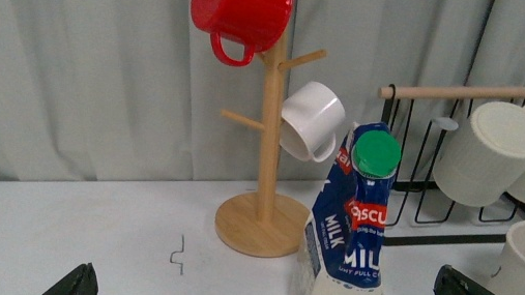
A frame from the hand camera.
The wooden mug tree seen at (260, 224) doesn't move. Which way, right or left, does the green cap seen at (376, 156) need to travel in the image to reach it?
left

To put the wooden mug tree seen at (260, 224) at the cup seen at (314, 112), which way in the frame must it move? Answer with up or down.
up

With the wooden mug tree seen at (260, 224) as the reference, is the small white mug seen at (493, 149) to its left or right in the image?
right

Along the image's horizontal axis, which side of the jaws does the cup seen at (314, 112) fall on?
right

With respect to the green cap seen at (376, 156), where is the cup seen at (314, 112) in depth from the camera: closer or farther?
farther

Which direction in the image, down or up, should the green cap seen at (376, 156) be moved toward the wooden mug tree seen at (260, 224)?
down

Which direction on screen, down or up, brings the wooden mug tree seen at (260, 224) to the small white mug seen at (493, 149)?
up

